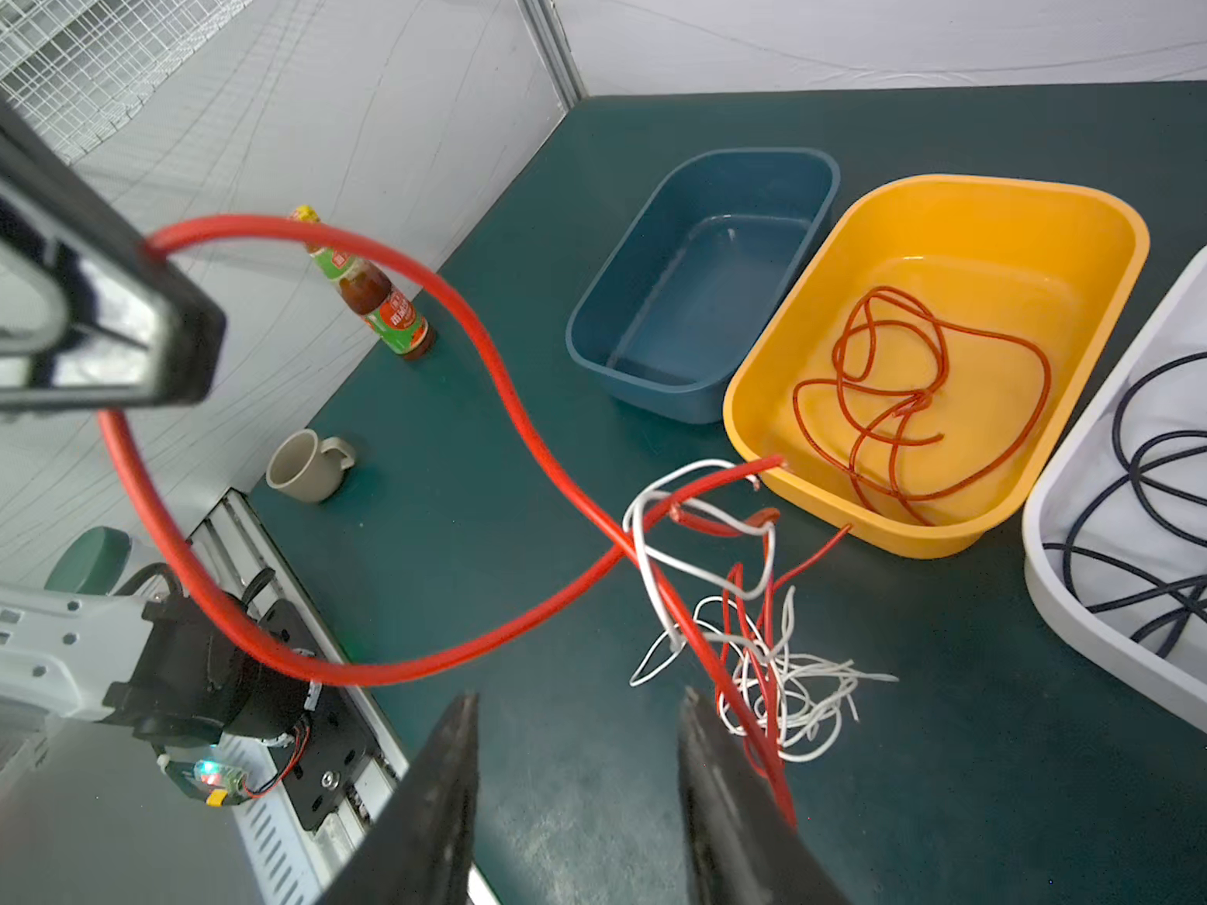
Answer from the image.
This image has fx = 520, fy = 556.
I'm wondering whether the beige mug @ (305, 470) is less wide than 190 mm. Yes or no?
=> yes
distance from camera to the glossy yellow bin @ (1018, 257), in millimeters?
=> approximately 373 mm
